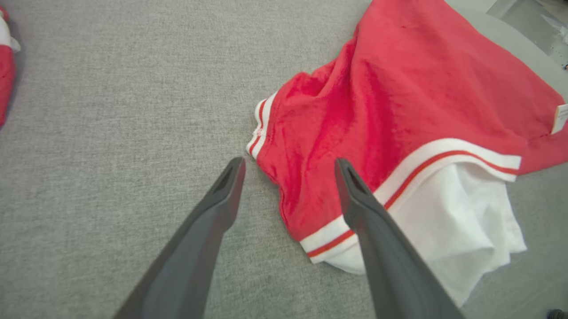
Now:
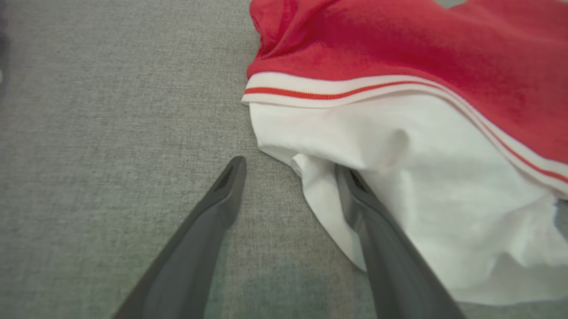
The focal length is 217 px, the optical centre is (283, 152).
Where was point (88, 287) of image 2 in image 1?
[115, 156]
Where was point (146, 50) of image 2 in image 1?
[129, 27]
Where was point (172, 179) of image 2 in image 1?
[160, 101]
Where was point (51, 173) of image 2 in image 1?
[77, 100]
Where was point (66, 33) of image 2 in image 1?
[63, 16]
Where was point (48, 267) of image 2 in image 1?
[86, 149]
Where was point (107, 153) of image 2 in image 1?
[114, 88]
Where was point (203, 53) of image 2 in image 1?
[171, 29]
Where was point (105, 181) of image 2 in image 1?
[116, 103]
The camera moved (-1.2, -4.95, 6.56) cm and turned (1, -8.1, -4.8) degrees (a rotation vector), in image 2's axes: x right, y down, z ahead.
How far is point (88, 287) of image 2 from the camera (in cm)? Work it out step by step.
In image 1: (115, 156)
Lens distortion: too large to triangulate
Depth by eye ≈ 7.1 cm
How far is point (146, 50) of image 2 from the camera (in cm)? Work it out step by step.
In image 1: (129, 27)
Lens distortion: too large to triangulate
Depth by eye ≈ 12.4 cm
